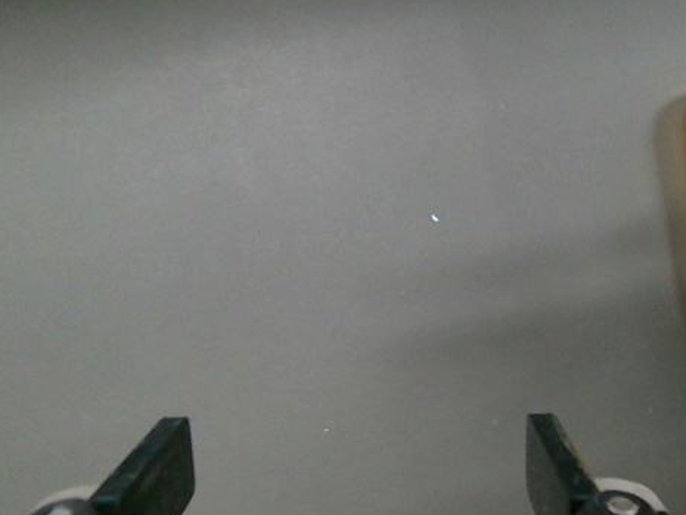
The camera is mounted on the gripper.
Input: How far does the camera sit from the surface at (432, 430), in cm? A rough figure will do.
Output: about 54 cm
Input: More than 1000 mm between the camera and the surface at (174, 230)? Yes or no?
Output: no
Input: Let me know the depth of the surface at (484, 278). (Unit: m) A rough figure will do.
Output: about 0.52 m
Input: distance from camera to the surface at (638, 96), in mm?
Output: about 476 mm
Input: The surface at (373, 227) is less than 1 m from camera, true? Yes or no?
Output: yes
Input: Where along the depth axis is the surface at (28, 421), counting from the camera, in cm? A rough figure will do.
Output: about 58 cm
